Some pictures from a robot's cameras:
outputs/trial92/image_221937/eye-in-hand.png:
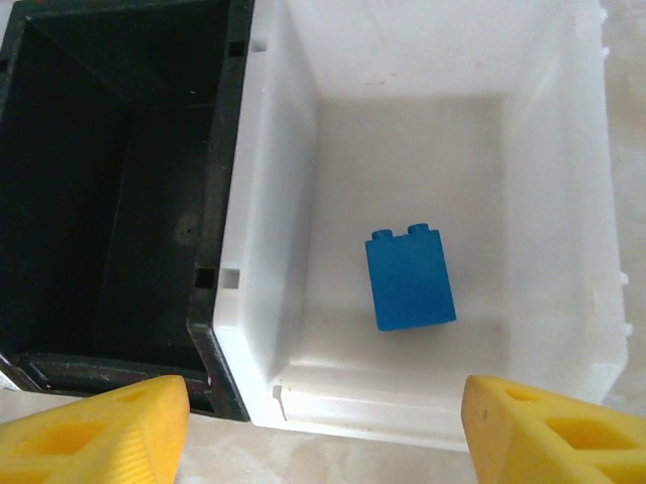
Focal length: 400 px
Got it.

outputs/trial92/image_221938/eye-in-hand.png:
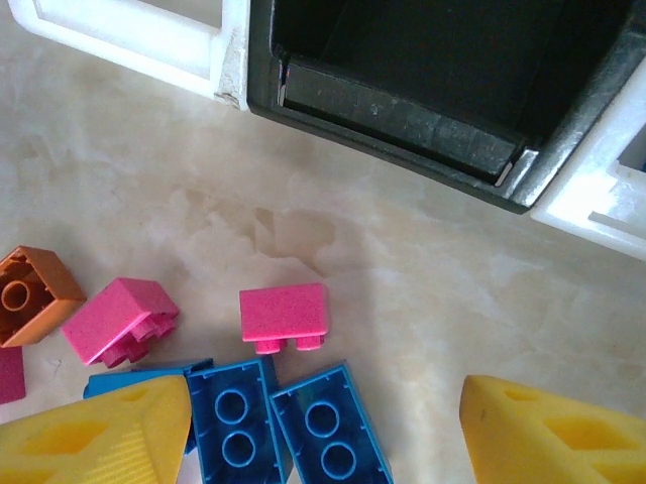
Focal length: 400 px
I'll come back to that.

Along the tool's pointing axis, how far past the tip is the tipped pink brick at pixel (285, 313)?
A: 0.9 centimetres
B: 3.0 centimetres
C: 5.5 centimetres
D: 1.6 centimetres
C

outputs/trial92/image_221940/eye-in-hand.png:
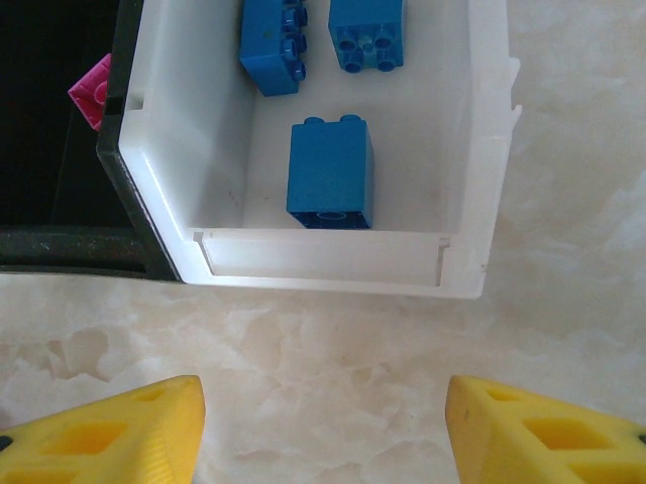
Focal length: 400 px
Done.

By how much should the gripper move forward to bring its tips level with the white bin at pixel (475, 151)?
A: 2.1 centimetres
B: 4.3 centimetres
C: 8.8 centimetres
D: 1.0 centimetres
B

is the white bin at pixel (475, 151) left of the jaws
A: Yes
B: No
B

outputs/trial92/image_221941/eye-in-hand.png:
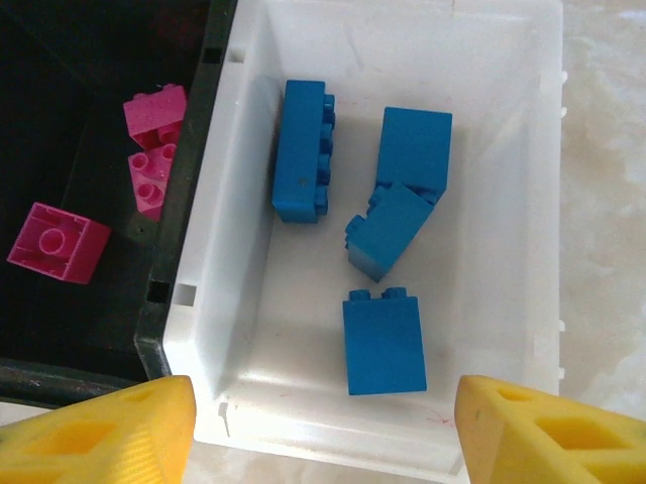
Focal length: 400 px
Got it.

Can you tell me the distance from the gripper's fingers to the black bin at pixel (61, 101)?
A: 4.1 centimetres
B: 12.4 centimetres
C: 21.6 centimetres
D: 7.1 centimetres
C

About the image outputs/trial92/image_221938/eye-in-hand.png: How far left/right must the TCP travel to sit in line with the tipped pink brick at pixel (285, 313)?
left by 1.5 centimetres

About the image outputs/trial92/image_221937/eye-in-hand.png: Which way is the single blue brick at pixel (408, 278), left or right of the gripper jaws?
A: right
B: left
A

